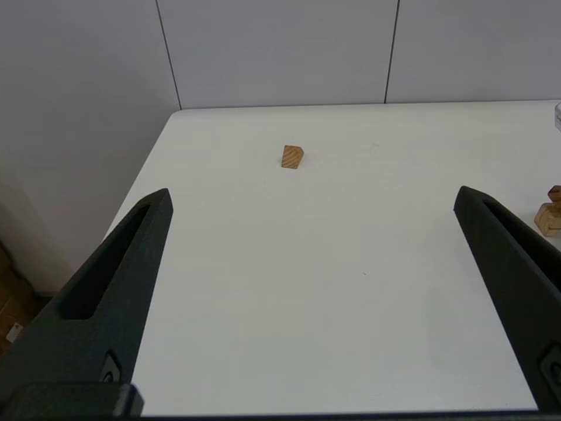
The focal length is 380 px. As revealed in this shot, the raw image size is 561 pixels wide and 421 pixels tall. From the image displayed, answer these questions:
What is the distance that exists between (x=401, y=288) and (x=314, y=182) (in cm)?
20.9

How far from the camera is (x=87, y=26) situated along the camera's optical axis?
65.5 cm

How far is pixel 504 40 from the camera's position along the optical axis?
0.649 meters

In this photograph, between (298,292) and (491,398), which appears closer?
(491,398)

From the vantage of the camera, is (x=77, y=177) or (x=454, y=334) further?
(x=77, y=177)

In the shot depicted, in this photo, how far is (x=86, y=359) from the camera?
0.209ft

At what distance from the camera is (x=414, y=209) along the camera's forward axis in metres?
0.486

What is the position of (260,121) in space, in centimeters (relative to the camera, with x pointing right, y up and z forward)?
(-3.6, 16.1, 69.1)

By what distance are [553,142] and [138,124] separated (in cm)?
75.5

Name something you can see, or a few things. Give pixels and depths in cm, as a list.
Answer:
- arched block (560,223): 42.4 cm
- table (292,156): 57.3 cm

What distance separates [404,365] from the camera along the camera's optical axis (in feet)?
1.075

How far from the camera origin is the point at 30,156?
32.69 inches

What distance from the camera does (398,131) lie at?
2.122 ft

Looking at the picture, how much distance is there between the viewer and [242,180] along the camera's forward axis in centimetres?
55.1

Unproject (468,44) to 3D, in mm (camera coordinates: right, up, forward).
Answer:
(333, 292, 655)

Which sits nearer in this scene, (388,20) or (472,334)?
(472,334)

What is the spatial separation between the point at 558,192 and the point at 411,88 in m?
0.367

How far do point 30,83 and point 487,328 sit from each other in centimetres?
84.1
